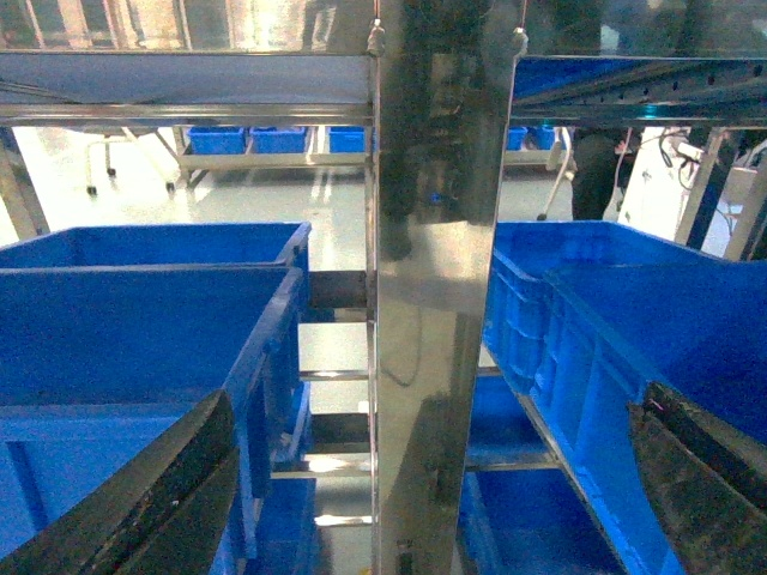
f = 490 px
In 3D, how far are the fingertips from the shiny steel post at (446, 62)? About 0.089 m from the shiny steel post at (446, 62).
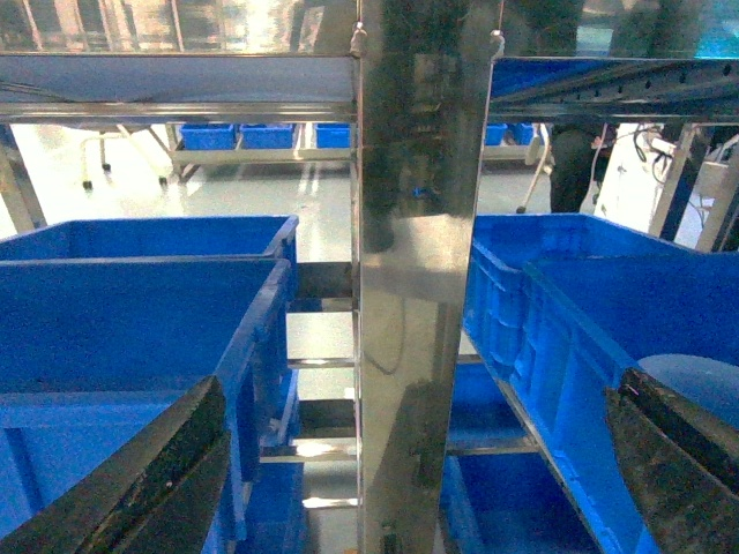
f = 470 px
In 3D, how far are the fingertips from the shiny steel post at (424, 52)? About 0.090 m from the shiny steel post at (424, 52).
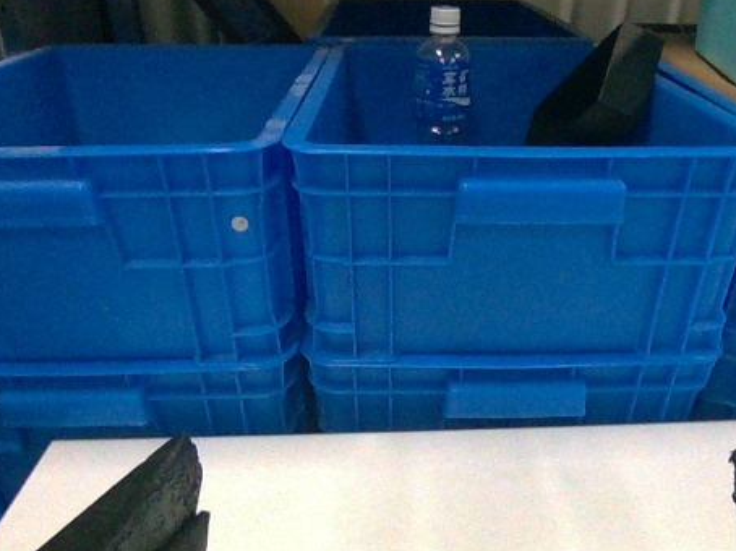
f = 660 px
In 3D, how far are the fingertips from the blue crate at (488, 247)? About 0.337 m from the blue crate at (488, 247).
